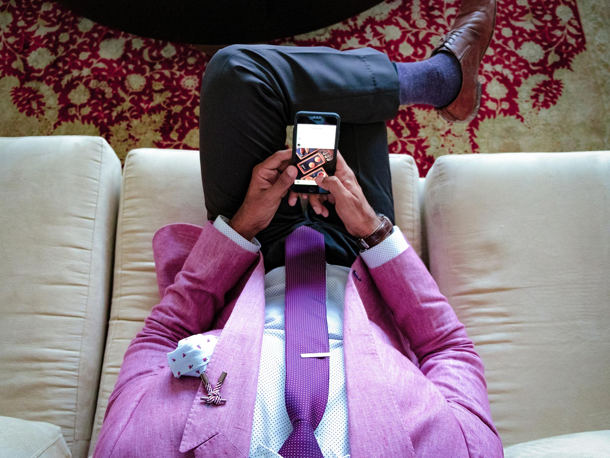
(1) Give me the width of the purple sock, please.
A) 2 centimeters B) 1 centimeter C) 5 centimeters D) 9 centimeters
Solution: D)
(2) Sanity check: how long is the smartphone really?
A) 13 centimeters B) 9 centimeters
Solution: A)
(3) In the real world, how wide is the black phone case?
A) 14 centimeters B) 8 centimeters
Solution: B)
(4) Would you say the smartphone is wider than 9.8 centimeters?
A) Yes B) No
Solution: B)
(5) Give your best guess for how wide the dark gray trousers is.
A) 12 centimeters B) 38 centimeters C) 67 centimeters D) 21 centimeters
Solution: B)
